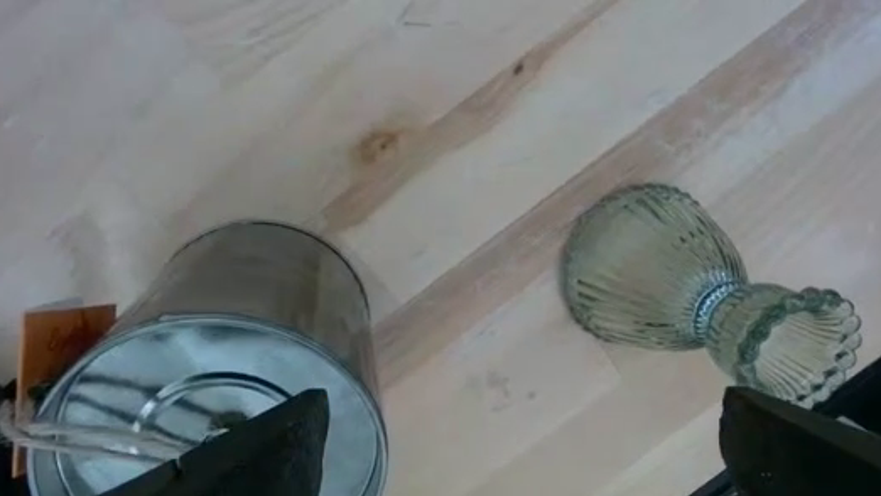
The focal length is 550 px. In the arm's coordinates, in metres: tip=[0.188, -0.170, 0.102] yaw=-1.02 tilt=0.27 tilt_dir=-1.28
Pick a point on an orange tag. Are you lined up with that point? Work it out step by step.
Orange tag: pixel (63, 331)
Where the gripper would land: (418, 245)
Gap right in the picture ≈ -0.094 m
Gap up in the picture ≈ 0.008 m (as if seen from straight overhead; perspective puts the point's pixel below the landing spot)
Picture right, in the arm's axes = (cos(yaw), sin(yaw)) = (cos(-1.02), sin(-1.02)) = (0.523, -0.852)
Picture up, in the arm's axes = (-sin(yaw), cos(yaw)) = (0.852, 0.523)
Move = gap right × picture right + gap up × picture up = -0.094 × (0.523, -0.852) + 0.008 × (0.852, 0.523) = (-0.042, 0.084) m
New position = tip + move = (0.188, -0.170) + (-0.042, 0.084) = (0.146, -0.086) m
Distance to move = √((-0.042)² + 0.084²) = 0.094 m
Lined up (within 0.02 m)? 0.094 ≥ 0.02, so no
